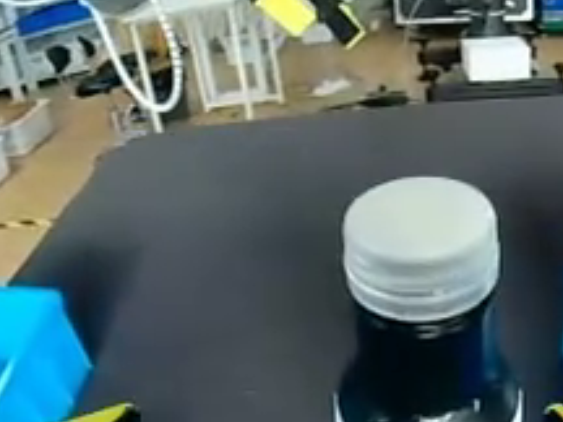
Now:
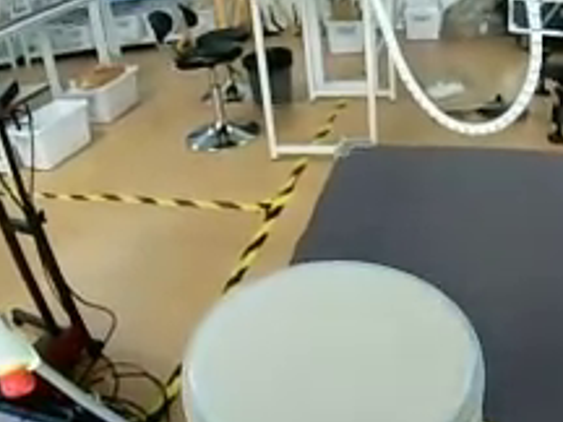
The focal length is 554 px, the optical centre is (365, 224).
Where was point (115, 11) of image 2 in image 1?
[29, 48]
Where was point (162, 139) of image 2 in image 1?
[73, 164]
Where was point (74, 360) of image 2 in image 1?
out of view
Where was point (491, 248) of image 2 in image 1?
[185, 190]
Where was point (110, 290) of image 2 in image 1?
hidden
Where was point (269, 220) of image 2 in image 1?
hidden
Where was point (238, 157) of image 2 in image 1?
hidden
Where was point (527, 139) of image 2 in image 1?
hidden
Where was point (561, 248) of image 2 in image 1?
[237, 183]
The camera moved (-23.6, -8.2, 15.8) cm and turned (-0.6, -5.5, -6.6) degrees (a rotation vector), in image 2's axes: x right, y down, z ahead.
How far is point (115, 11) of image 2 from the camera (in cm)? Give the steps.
Match in image 1: (29, 48)
Lens distortion: too large to triangulate
Depth by eye ≈ 402.8 cm
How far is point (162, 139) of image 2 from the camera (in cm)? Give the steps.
Match in image 1: (73, 164)
Lens distortion: too large to triangulate
Depth by eye ≈ 257.2 cm
